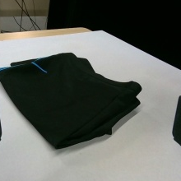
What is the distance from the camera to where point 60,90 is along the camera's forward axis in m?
0.302

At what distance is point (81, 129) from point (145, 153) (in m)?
0.102

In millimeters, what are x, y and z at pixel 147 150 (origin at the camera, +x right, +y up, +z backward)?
(83, -87, -272)

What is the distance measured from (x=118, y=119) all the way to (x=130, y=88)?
0.061 meters

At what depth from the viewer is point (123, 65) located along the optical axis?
0.497 meters

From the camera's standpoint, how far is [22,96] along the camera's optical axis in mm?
278

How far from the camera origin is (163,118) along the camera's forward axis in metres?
0.347

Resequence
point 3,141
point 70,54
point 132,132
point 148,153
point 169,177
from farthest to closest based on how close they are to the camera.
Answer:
point 70,54
point 132,132
point 148,153
point 169,177
point 3,141

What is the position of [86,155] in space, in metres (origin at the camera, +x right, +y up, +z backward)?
(-0.005, -0.085, -0.235)

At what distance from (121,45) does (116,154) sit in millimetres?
454

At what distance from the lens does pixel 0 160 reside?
19.7 centimetres

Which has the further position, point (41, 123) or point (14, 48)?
point (14, 48)

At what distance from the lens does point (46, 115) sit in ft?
0.843

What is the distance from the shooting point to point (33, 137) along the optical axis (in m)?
0.236

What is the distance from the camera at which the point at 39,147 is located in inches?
8.86

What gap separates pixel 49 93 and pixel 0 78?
88mm

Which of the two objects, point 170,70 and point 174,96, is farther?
point 170,70

